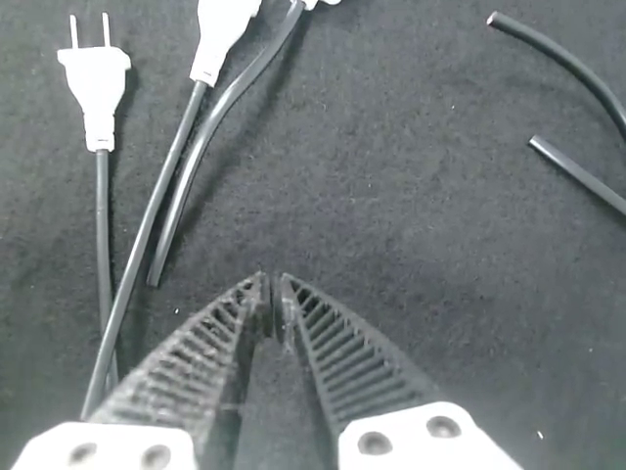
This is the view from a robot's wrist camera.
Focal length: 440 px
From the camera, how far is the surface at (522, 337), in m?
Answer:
0.165
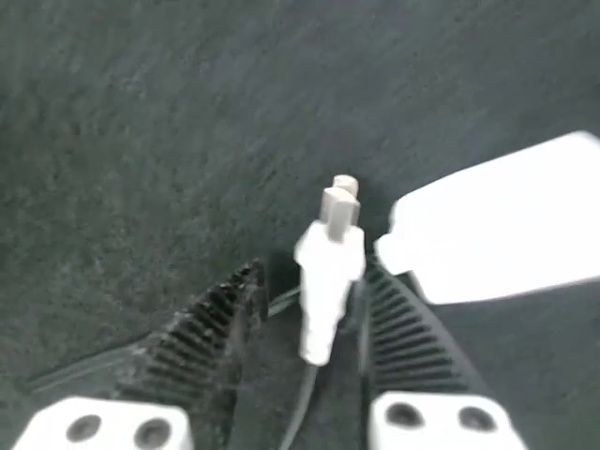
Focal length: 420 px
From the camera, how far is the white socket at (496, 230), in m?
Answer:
0.110
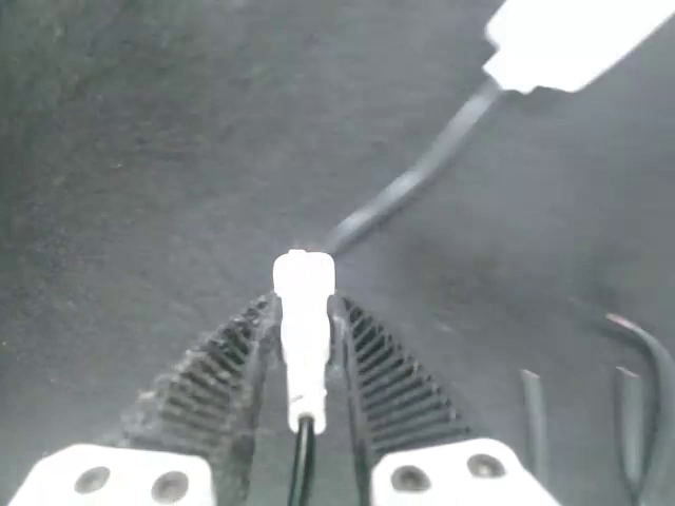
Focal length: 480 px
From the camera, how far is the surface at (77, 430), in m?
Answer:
0.209
